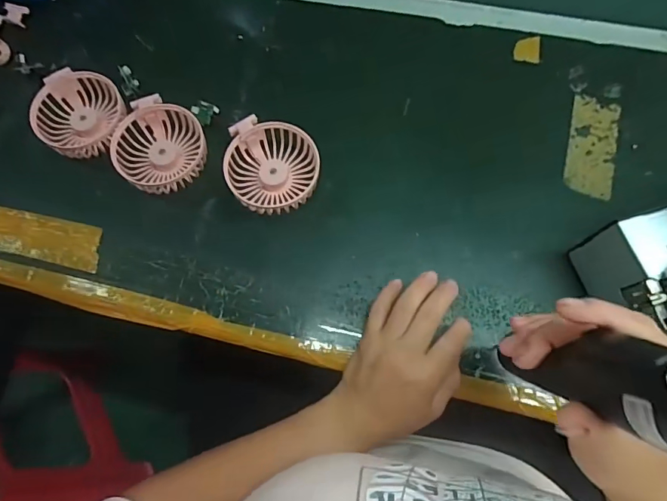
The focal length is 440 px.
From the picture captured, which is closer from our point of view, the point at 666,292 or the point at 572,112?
the point at 666,292

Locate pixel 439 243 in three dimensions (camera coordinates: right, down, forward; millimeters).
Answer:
(100, -6, 429)

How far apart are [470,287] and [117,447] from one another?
2.683 feet

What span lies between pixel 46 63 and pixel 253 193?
1.001ft

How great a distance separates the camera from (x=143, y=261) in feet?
1.365

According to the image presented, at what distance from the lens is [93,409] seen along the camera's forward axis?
0.837m

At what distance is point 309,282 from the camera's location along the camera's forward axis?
0.410 m

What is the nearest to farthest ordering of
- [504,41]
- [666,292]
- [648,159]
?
[666,292] → [648,159] → [504,41]

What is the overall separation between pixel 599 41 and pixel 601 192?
17.4cm

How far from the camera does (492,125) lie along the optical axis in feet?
1.528

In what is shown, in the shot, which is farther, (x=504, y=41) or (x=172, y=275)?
(x=504, y=41)

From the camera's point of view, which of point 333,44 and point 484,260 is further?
point 333,44

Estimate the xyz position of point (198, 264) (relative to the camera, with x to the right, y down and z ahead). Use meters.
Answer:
(-0.130, 0.014, 0.416)

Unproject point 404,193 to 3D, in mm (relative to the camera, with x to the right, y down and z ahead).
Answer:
(69, -56, 441)

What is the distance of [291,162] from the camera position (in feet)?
1.442

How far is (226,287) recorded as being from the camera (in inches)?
16.04

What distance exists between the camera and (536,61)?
488mm

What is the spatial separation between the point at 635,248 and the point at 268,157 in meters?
0.318

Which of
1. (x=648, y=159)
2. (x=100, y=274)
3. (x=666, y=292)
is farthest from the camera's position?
(x=648, y=159)

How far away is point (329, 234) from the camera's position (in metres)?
0.423

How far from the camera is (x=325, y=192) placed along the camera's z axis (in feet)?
1.413

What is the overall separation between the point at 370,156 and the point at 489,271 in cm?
15.9

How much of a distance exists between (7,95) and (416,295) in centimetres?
52.4
